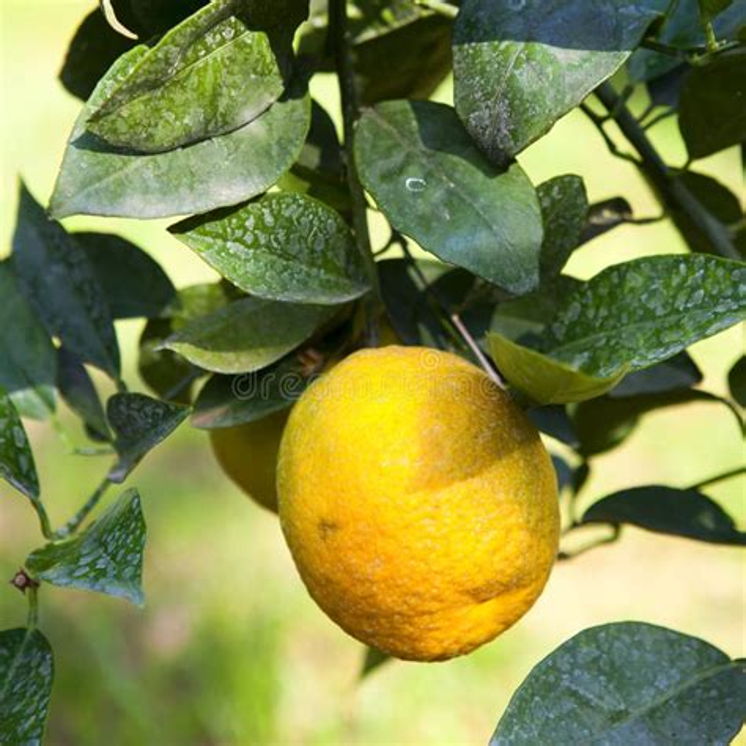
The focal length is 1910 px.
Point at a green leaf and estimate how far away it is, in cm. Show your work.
Location: (177, 169)
Opposite edges: (57, 181), (302, 140)
Apparent span = √((302 - 57)² + (181 - 140)²) = 248 px
Physical span ≈ 6.6 cm
Depth = focal length × physical span / apparent span = 1910 × 6.6 / 248 = 50.8 cm
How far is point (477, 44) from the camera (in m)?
0.506
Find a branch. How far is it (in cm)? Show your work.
Location: (663, 173)
Opposite edges: (597, 88), (732, 258)
Apparent span = √((732 - 597)² + (258 - 88)²) = 217 px
Physical span ≈ 6.9 cm
Depth = focal length × physical span / apparent span = 1910 × 6.9 / 217 = 60.7 cm
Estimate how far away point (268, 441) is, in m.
0.596
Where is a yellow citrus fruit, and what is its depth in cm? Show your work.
Location: (416, 501)
Opposite edges: (356, 353), (472, 649)
Apparent span = √((472 - 356)² + (649 - 353)²) = 318 px
Physical span ≈ 8.4 cm
Depth = focal length × physical span / apparent span = 1910 × 8.4 / 318 = 50.5 cm
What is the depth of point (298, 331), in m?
0.553
